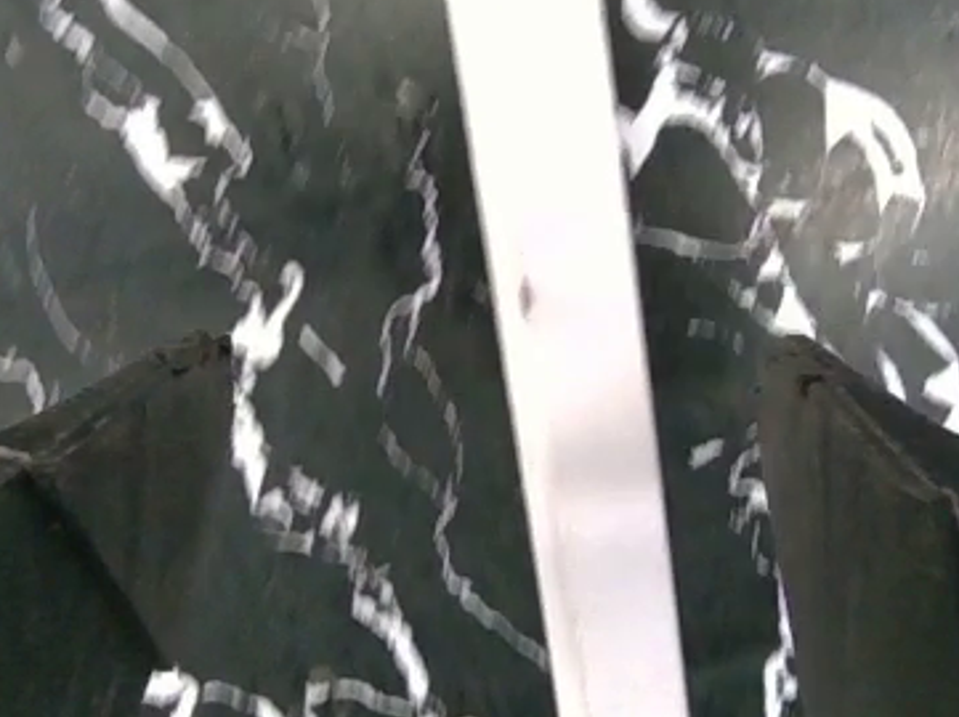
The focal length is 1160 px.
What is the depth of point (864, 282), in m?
0.21
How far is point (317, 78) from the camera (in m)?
0.20
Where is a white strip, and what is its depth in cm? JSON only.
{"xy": [596, 596], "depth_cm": 22.6}
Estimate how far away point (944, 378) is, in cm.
21.1
